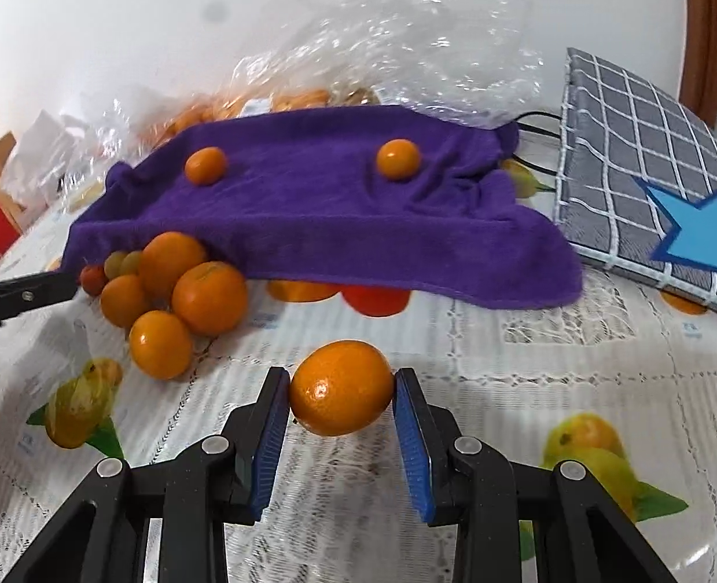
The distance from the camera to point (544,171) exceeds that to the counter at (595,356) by 0.132 m.
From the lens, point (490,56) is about 0.270 m away.
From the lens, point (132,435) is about 0.137 m away.
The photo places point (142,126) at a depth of 0.385 m.
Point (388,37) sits 0.334 m from the camera.
